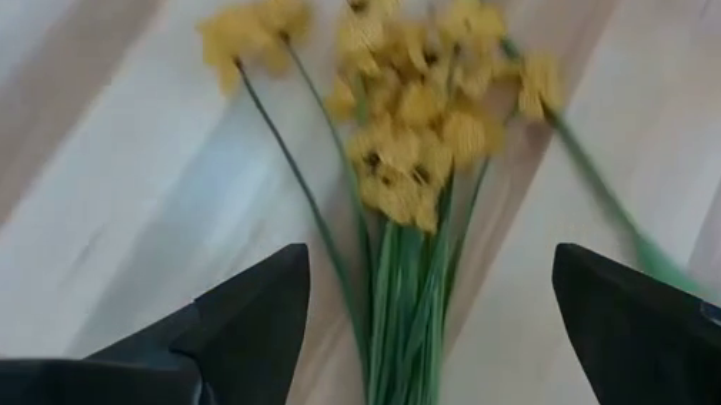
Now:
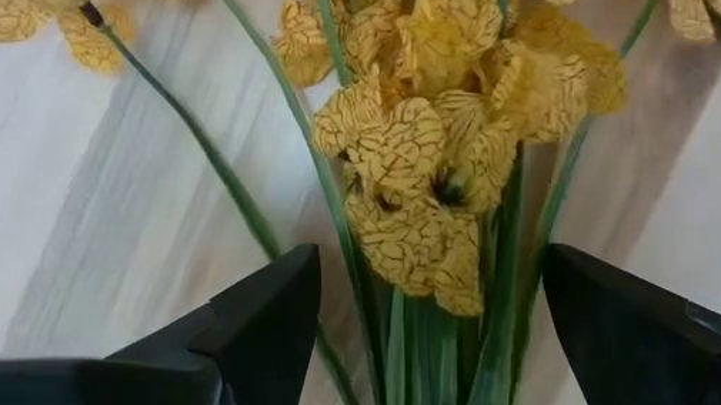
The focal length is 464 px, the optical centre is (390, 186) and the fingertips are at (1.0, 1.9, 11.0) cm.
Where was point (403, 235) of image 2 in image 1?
[401, 194]
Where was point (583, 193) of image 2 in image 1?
[482, 205]
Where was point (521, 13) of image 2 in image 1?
[455, 101]
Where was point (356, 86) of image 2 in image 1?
[375, 123]
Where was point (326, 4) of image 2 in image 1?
[361, 85]
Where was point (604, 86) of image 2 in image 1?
[493, 139]
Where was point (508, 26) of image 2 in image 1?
[449, 106]
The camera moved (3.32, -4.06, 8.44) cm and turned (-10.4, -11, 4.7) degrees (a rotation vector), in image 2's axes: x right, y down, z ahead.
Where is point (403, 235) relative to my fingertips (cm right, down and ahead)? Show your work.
In image 1: (401, 194)
Lens distortion: small
Corrected for the turn = (401, 194) rotated by (10.4, 11, -4.7) degrees = (490, 103)
Shift in y = 103 - 235 = -132 px
Pixels from centre = 103 - 186 = -83 px
Depth = (focal length · move down - pixels from centre · move ahead) / shift = (464 · (-4.06) - (-83) · 8.44) / (-132) = (-1883.84 - (-700.52)) / (-132) = -1183.32 / (-132) = 9.0 cm
Right of the camera = (x - centre x) · depth / focal length = (403 - 390) · 9.0 / 464 = 0.3 cm
Down from the camera = (y - centre y) · depth / focal length = (235 - 186) · 9.0 / 464 = 1.0 cm
Offset = (right, down, depth) - fingertips = (0.3, 1.0, 9.0) - (1.0, 1.9, 11.0) = (-0.7, -0.9, -2.0) cm
Between the fingers? maybe
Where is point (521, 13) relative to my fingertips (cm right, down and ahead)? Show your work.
In image 1: (455, 101)
Lens distortion: small
Corrected for the turn = (455, 101) rotated by (10.4, 11, -4.7) degrees = (544, -6)
Shift in x = 544 - 521 = 23 px
Pixels from centre = 544 - 390 = 154 px
Depth = (focal length · move right - pixels from centre · move ahead) / shift = (464 · 3.32 - 154 · 8.44) / 23 = (1540.48 - 1299.76) / 23 = 240.72 / 23 = 10.5 cm
Right of the camera = (x - centre x) · depth / focal length = (521 - 390) · 10.5 / 464 = 3.0 cm
Down from the camera = (y - centre y) · depth / focal length = (13 - 186) · 10.5 / 464 = -3.9 cm
Offset = (right, down, depth) - fingertips = (3.0, -3.9, 10.5) - (1.0, 1.9, 11.0) = (2.0, -5.8, -0.5) cm
Between the fingers? no
